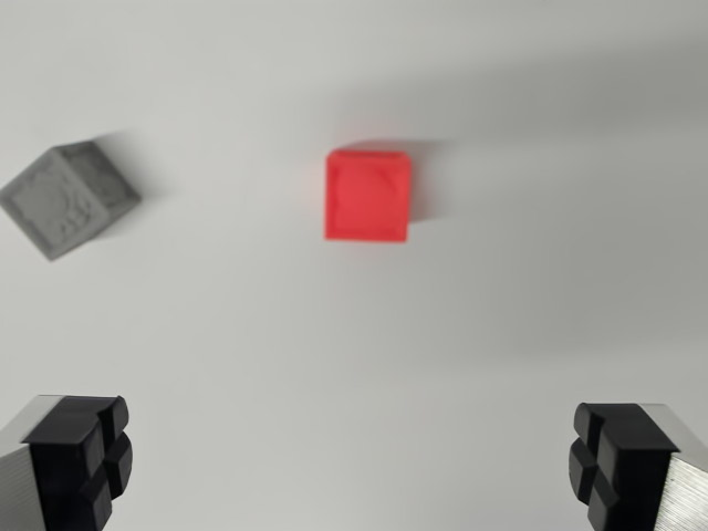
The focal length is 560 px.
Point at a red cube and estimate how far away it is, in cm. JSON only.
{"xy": [367, 181], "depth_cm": 35.4}
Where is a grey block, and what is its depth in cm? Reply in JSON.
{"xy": [72, 193], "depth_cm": 36.0}
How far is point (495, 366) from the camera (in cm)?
44.6
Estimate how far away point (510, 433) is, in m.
0.462
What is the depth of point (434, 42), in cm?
37.8
